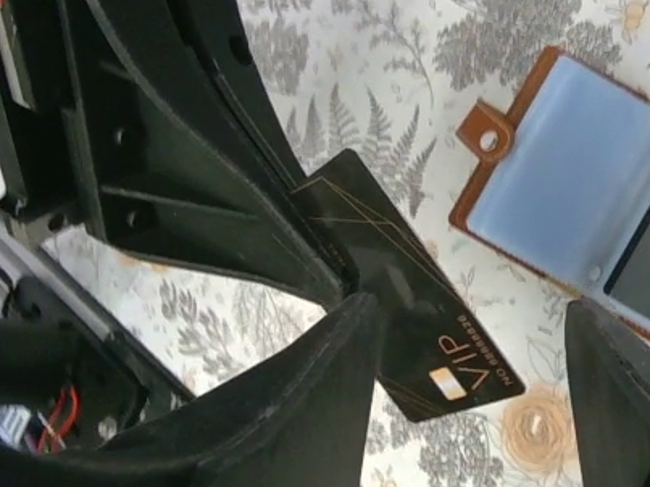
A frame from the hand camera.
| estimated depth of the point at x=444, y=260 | 38.7 centimeters |
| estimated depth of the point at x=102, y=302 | 58.2 centimeters |
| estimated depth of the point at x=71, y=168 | 23.1 centimeters |
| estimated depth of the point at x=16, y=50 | 19.7 centimeters |
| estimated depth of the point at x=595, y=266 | 31.8 centimeters |
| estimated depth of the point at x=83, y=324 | 57.5 centimeters |
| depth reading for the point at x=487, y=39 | 39.9 centimeters |
